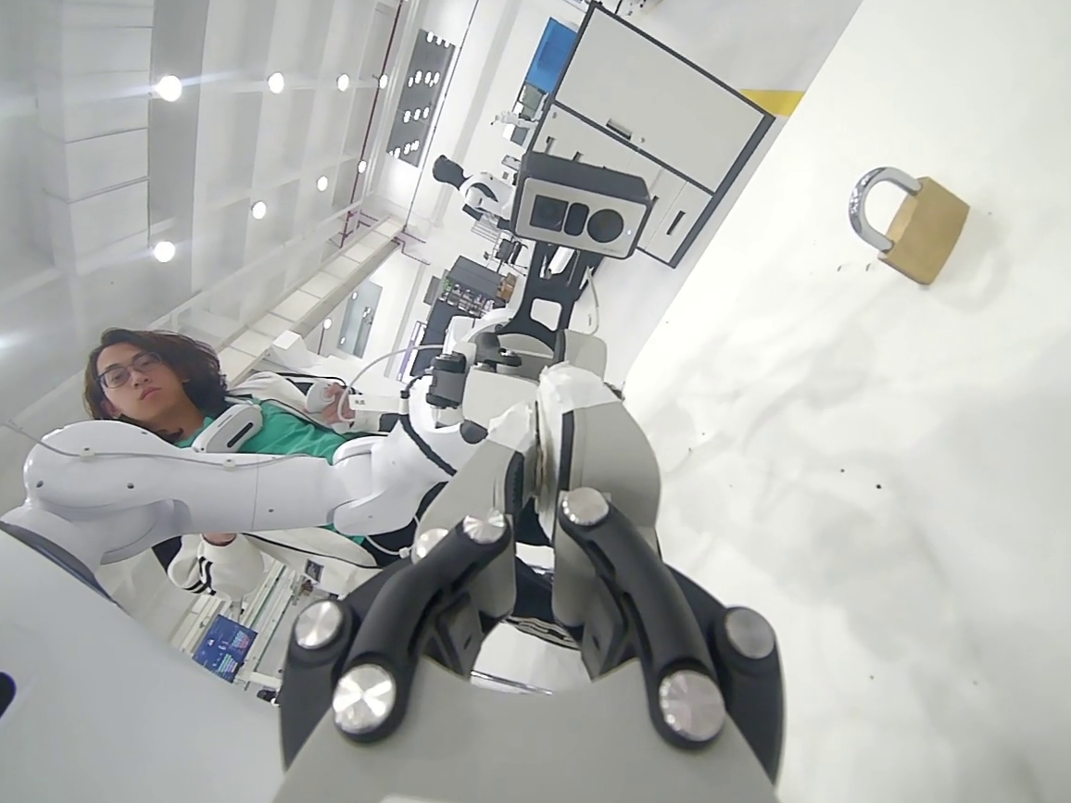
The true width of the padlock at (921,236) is 4 cm.
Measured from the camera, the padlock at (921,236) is 21 cm away.
